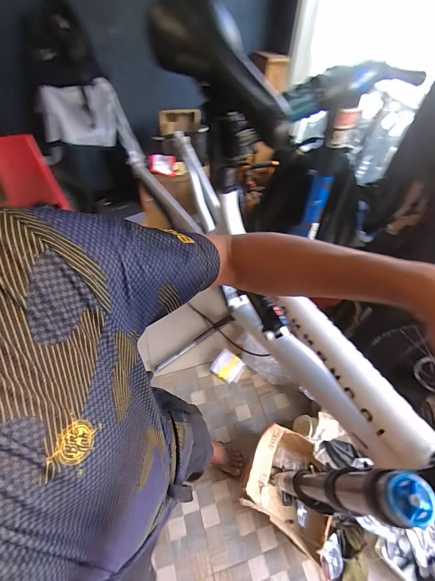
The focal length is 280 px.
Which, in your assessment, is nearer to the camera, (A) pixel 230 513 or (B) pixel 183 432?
(B) pixel 183 432

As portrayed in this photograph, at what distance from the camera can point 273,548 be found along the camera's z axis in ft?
3.622

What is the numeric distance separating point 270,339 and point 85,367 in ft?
1.430

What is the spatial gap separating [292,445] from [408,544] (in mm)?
502

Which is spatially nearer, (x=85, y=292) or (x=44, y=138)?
(x=85, y=292)

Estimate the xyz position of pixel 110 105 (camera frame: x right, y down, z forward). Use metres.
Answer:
(-0.568, -0.985, 1.506)

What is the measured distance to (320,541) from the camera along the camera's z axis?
1032 mm

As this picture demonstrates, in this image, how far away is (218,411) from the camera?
1406 mm

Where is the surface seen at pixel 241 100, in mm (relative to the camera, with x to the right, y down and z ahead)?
(30, -237, 354)

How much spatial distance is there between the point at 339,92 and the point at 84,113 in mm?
1452

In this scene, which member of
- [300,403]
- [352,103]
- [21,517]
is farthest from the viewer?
[300,403]

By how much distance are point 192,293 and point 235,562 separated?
128.3 centimetres

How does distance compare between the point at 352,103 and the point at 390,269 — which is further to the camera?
the point at 352,103

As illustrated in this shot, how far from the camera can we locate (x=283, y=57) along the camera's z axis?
152.5cm

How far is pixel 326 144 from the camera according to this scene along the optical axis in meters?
0.588

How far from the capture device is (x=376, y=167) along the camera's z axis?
2.071 metres

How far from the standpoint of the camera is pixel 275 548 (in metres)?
1.104

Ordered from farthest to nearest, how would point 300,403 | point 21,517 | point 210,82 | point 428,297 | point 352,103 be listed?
point 300,403
point 352,103
point 210,82
point 428,297
point 21,517

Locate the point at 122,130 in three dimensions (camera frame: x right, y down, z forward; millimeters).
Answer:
(-543, -916, 1616)

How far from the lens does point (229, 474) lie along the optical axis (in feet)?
4.048

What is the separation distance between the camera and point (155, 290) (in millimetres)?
290

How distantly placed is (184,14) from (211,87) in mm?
120

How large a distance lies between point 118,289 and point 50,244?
6.6 centimetres
